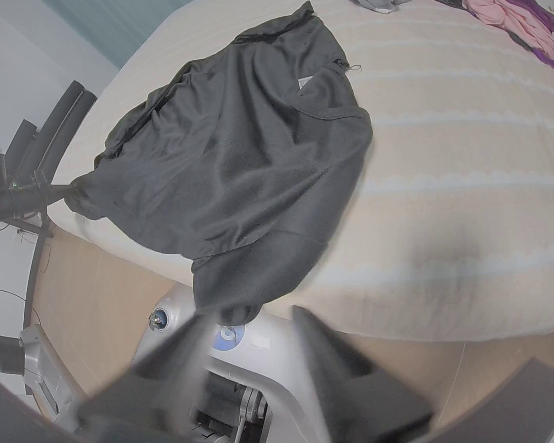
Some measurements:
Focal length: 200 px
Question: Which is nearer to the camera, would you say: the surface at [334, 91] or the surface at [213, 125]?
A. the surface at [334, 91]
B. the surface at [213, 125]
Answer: A

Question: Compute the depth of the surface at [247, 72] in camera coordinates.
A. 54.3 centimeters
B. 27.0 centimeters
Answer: B

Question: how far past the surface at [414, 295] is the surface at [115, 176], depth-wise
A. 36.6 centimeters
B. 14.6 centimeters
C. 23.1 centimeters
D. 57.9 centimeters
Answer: B

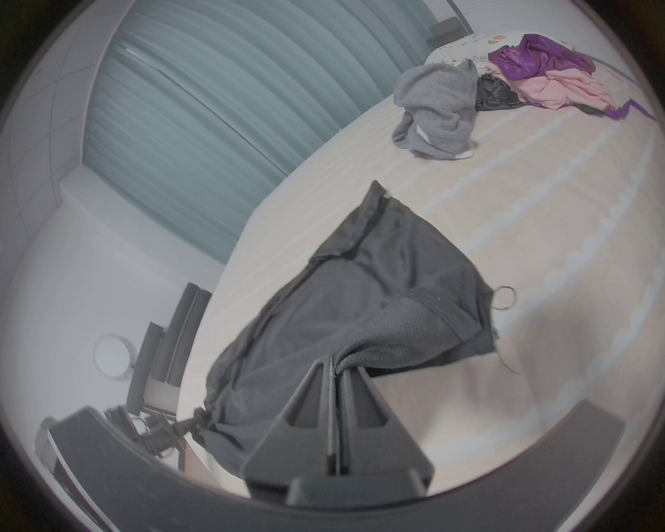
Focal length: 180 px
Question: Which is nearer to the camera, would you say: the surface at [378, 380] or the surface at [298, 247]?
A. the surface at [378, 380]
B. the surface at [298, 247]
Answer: A

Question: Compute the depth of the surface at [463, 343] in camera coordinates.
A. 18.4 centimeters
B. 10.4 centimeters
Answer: B

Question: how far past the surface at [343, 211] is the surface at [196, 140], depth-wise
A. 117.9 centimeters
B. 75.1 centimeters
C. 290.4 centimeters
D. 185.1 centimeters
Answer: B

